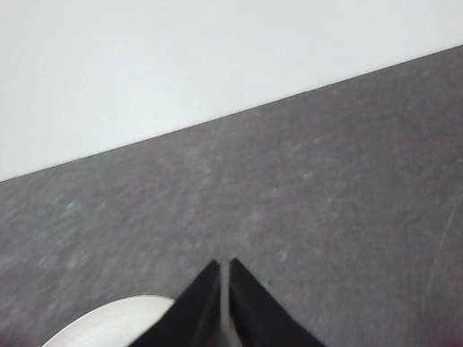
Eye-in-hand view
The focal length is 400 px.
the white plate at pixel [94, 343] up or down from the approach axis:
down
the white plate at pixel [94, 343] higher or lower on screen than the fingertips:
lower
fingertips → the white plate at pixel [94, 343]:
31.7 centimetres
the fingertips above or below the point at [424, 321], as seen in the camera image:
above
